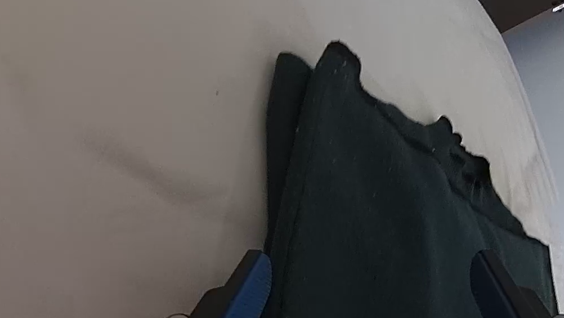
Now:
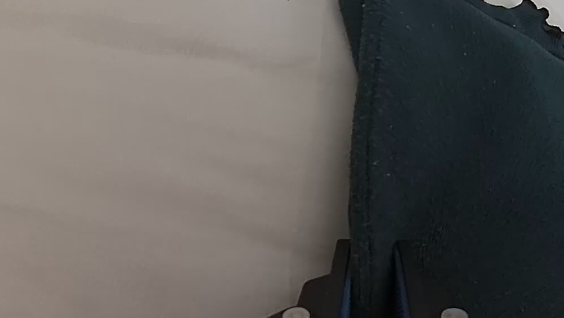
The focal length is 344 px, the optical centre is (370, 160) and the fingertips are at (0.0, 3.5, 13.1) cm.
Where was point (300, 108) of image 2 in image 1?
[199, 258]
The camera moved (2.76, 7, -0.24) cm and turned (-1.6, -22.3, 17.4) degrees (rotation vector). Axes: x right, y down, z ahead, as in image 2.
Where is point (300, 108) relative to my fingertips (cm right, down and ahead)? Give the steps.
In image 1: (199, 258)
Lens distortion: too large to triangulate
Depth by eye ≈ 14.5 cm
Right of the camera = (x - centre x) × depth / focal length = (300 - 370) × 14.5 / 344 = -3.0 cm
Down from the camera = (y - centre y) × depth / focal length = (108 - 160) × 14.5 / 344 = -2.2 cm
Offset = (right, down, depth) - fingertips = (-3.0, -2.2, 14.5) - (0.0, 3.5, 13.1) = (-3.0, -5.7, 1.4) cm
Between the fingers? no
